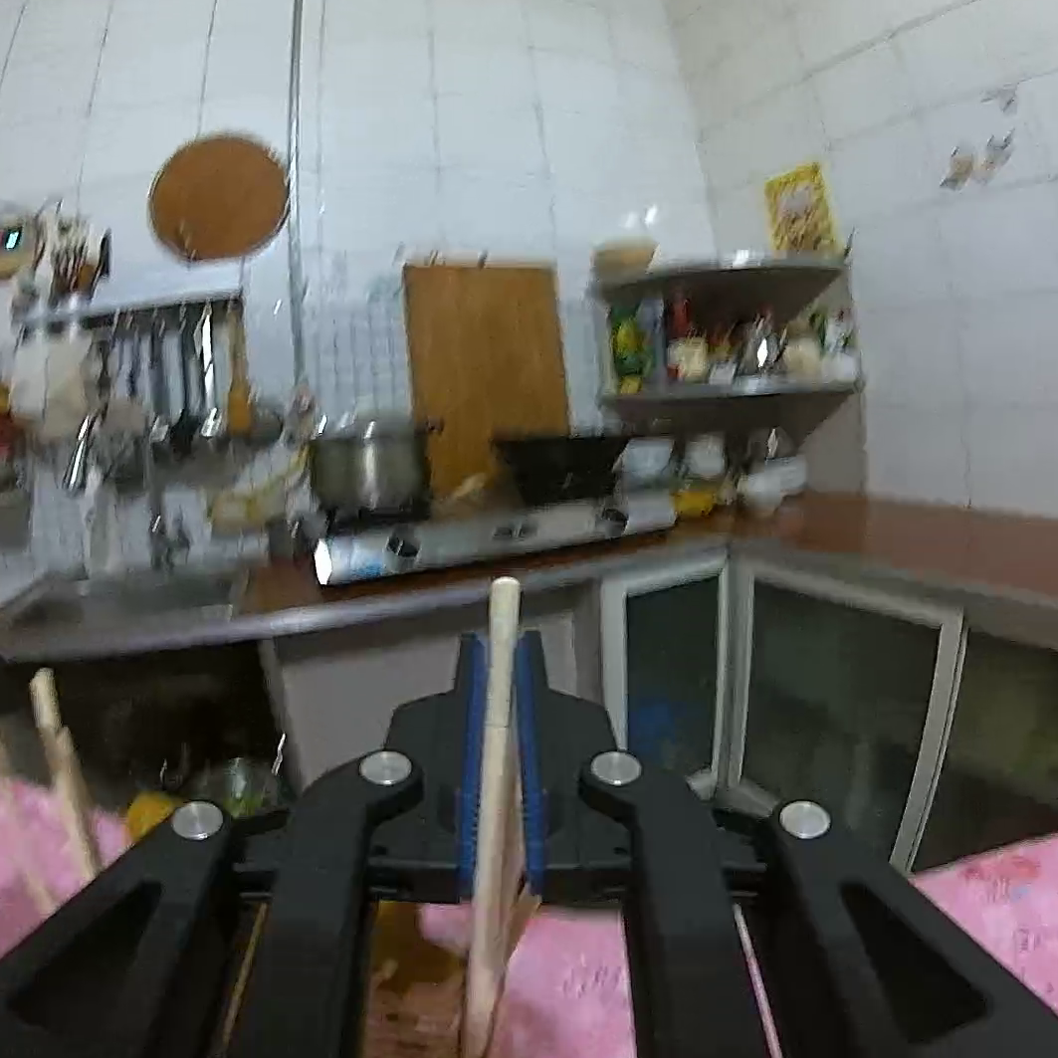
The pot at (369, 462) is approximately 0.233 m in width.
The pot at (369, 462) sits 1.117 m from the camera.
